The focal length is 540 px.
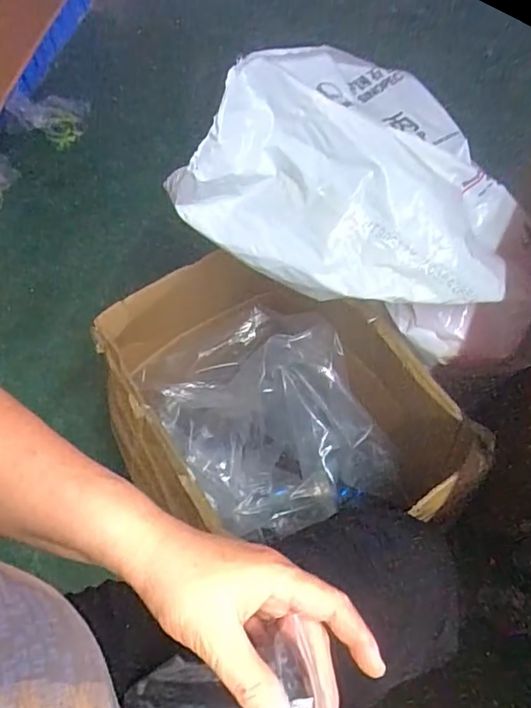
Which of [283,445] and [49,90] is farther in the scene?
[49,90]

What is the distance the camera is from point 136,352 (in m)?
0.973

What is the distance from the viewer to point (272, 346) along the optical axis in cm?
87.8

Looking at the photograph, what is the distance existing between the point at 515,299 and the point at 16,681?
73.3 cm

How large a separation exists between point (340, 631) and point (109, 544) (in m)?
0.146

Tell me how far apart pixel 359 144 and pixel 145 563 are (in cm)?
55.5

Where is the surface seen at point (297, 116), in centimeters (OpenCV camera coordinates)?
(3.9, -29.4, 66.5)

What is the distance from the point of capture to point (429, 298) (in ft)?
2.318

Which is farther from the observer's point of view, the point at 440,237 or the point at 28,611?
the point at 440,237

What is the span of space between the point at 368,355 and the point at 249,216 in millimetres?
425

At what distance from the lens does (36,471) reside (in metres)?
0.326

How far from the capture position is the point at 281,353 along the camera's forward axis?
0.886 metres

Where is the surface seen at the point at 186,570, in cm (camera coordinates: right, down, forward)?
(-4.5, 12.3, 30.6)

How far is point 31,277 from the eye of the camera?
151.7 cm

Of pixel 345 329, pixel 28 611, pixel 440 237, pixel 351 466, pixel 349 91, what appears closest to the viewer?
pixel 28 611

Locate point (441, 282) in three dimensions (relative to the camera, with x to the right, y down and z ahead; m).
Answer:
(0.226, -0.092, 0.690)

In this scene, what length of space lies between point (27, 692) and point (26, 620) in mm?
26

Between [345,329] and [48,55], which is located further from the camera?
[48,55]

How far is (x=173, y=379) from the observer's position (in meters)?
0.928

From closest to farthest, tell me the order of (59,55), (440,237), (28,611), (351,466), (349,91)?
(28,611)
(440,237)
(349,91)
(351,466)
(59,55)

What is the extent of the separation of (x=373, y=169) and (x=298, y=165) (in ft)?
0.321

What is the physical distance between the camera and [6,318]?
4.721 ft

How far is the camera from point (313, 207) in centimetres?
71.8
